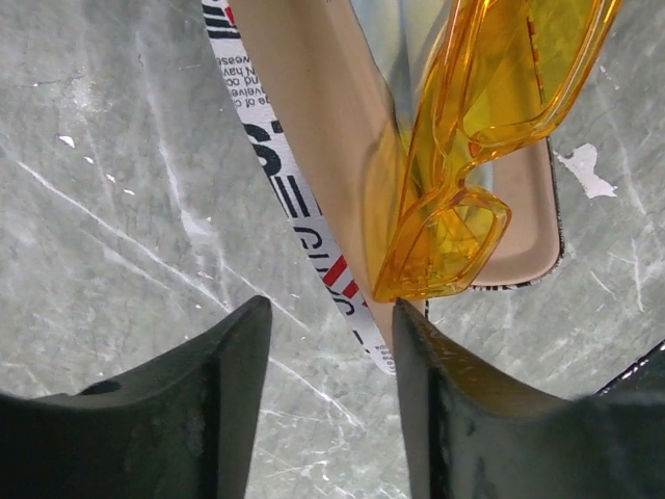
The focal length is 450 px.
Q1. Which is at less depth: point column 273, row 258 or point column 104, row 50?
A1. point column 104, row 50

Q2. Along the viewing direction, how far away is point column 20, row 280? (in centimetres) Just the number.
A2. 22.2

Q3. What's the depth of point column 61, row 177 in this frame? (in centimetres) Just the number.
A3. 19.5

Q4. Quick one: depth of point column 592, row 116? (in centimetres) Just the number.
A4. 18.5

